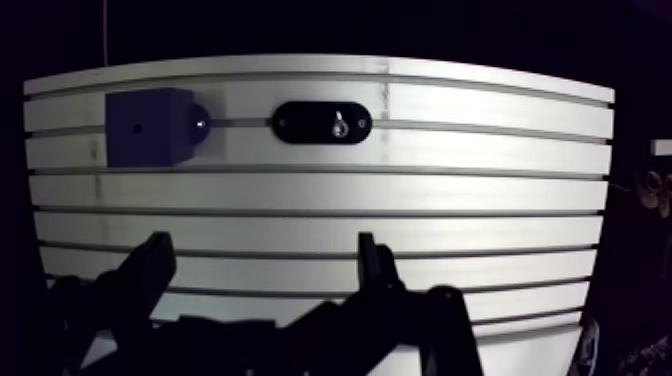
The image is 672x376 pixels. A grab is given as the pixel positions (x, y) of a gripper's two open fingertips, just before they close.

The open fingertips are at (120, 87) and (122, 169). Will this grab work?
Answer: Yes

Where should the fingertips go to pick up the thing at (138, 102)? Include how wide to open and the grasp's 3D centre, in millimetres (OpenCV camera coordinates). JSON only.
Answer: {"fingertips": [[158, 82], [160, 169]], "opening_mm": 90, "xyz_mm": [-177, -74, 358]}

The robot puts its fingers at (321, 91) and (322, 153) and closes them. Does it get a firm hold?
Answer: Yes

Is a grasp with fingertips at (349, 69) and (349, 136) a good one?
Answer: No

